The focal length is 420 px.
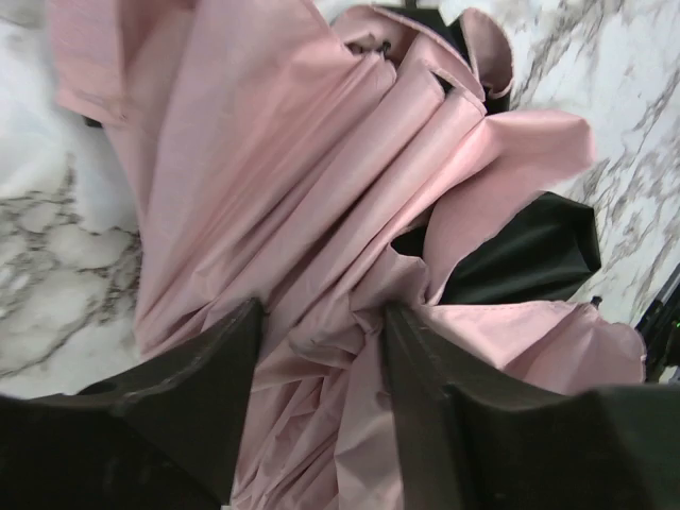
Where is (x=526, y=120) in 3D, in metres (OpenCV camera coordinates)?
(0.058, -0.044, 0.130)

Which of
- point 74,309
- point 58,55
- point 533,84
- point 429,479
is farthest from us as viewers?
point 533,84

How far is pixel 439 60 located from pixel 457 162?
0.04m

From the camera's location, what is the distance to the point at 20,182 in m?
0.13

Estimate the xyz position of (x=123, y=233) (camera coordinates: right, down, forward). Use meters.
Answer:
(-0.081, -0.010, 0.152)

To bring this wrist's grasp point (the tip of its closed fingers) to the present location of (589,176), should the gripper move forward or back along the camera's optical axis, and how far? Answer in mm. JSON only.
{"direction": "forward", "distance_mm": 170}

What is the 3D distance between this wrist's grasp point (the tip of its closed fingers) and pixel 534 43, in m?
0.22

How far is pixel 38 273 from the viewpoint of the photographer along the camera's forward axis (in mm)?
141

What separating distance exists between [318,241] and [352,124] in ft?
0.13

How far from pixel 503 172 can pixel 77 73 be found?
0.14m

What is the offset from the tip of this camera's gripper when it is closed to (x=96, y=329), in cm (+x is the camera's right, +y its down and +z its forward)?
(-8.6, 0.7, 0.5)

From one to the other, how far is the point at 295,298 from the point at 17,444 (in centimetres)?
10.1

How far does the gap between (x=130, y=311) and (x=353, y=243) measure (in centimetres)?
9.4

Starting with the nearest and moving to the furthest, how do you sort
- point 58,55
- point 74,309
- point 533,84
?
point 58,55 → point 74,309 → point 533,84

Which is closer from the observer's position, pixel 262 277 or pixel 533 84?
pixel 262 277

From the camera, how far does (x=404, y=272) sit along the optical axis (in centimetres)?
13.0

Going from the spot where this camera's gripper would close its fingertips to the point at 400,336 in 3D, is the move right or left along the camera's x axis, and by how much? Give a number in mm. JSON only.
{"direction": "right", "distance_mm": 21}

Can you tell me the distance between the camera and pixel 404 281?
0.433ft

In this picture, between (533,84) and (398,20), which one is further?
(533,84)

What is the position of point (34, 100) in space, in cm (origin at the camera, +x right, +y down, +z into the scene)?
(-9.8, -5.0, 13.0)

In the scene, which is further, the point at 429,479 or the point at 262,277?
the point at 262,277

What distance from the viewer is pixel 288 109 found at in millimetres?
133

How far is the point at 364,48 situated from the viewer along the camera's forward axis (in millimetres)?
143

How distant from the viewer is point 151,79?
0.452ft

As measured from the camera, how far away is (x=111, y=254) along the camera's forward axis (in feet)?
0.50

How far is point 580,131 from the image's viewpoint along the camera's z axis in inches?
5.10

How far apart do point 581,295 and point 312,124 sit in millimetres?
316
